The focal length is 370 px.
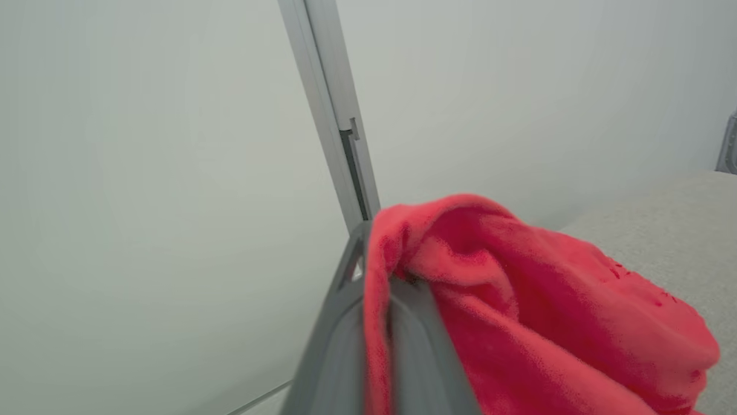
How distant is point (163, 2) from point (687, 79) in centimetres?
97.9

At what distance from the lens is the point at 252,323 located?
0.584m

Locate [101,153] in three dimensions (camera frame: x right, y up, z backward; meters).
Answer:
(-0.300, 0.061, -0.418)

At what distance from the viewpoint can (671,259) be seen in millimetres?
339

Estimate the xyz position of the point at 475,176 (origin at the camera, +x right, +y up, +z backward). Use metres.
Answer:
(0.189, 0.054, -0.636)

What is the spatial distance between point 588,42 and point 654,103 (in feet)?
0.904

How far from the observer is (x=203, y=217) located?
490 millimetres

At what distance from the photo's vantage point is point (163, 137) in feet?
1.428

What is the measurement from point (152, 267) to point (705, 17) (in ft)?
3.587

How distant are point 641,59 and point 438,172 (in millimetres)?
478

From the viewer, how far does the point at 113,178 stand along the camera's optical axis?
0.432m

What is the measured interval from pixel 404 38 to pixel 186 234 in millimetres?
392

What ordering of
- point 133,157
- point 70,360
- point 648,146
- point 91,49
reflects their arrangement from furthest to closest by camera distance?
point 648,146, point 70,360, point 133,157, point 91,49

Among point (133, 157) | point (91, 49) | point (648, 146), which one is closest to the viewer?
point (91, 49)

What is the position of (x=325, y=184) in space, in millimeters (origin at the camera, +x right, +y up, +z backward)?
(-63, 33, -536)

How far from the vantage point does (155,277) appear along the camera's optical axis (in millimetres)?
498

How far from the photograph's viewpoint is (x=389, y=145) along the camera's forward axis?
551 mm

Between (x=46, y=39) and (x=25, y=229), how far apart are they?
0.213 metres

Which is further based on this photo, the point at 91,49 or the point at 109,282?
the point at 109,282

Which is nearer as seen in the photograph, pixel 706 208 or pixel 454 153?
pixel 706 208

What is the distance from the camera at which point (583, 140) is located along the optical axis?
701 mm

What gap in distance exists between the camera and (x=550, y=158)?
0.686 metres

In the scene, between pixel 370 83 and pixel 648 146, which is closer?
pixel 370 83
